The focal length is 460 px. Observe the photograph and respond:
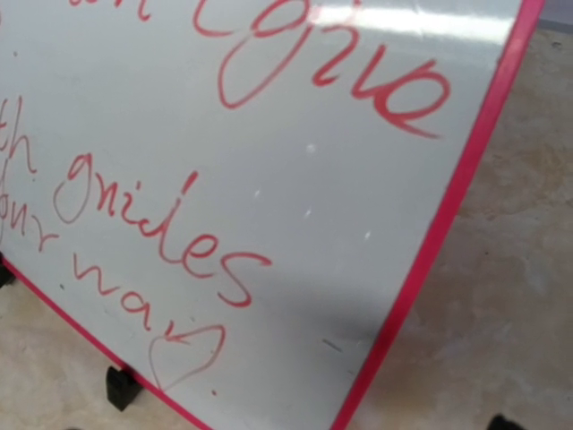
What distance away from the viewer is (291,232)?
6.70 inches

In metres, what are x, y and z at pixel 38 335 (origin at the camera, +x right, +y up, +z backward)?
(-0.174, -0.086, -0.297)

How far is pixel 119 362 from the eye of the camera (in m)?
0.260

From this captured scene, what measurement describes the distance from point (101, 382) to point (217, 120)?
19.9 centimetres

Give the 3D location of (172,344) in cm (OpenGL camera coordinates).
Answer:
(-5.6, -6.6, -22.7)

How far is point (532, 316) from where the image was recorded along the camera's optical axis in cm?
26.0

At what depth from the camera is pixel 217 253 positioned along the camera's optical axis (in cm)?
19.2

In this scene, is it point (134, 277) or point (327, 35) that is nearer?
point (327, 35)

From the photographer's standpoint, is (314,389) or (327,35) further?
(314,389)

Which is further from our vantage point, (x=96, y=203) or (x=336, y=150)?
(x=96, y=203)

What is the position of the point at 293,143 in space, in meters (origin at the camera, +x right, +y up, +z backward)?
(0.004, 0.025, -0.159)

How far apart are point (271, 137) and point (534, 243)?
0.715 ft

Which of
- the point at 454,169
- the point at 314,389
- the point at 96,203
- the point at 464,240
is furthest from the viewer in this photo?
the point at 464,240

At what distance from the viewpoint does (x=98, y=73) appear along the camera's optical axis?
19.8 centimetres

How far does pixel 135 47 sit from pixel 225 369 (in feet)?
0.498

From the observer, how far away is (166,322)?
0.224 metres

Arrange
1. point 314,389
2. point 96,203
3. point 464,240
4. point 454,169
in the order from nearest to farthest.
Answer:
point 454,169, point 314,389, point 96,203, point 464,240

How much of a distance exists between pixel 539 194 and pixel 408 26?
23.3 cm

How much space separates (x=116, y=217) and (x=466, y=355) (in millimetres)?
212

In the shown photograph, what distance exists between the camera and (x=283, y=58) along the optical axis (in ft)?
0.497

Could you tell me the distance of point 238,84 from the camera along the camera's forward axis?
16.3 cm

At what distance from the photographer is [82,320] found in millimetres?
268

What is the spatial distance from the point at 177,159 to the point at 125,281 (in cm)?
8.2
